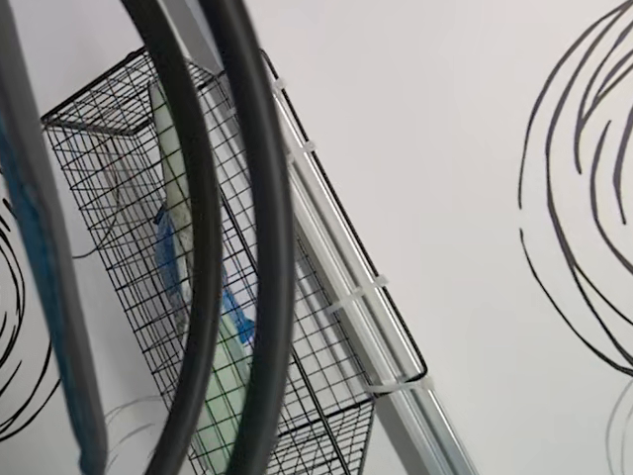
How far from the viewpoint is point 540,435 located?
547 mm

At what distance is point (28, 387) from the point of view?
608 millimetres

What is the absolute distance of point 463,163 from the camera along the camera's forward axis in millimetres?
541

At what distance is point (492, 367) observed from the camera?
1.799 feet

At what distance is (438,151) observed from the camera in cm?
54.2

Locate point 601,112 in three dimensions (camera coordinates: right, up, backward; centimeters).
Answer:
(18.6, 8.2, -52.6)

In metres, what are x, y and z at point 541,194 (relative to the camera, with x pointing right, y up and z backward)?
(0.151, 0.029, -0.535)

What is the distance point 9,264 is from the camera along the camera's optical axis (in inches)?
23.89

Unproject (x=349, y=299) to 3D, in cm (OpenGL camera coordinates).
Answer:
(1.8, -4.3, -52.1)

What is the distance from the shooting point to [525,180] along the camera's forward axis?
0.536 metres

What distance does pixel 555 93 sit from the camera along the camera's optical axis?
1.735 ft

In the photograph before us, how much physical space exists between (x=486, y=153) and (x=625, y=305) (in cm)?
13.4

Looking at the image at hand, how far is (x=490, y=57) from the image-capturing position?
1.748ft
